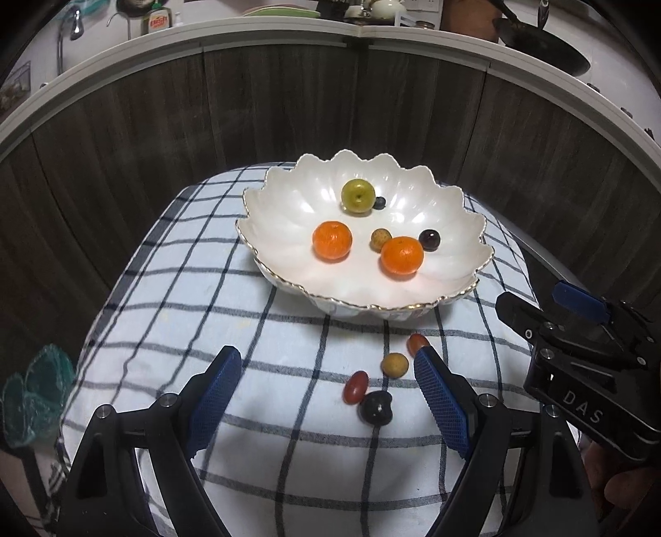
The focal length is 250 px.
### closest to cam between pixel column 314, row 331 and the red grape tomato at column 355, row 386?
the red grape tomato at column 355, row 386

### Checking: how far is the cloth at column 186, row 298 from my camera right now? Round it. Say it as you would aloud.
twenty-five centimetres

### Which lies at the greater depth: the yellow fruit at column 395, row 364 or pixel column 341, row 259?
pixel column 341, row 259

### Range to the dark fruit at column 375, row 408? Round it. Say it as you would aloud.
seventeen centimetres

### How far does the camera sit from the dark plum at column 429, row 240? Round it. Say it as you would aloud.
twenty-nine centimetres

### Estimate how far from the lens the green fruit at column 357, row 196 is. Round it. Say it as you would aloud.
thirty-two centimetres

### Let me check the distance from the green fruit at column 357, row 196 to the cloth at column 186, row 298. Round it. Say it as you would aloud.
twenty-five centimetres

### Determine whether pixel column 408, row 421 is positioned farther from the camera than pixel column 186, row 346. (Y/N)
N

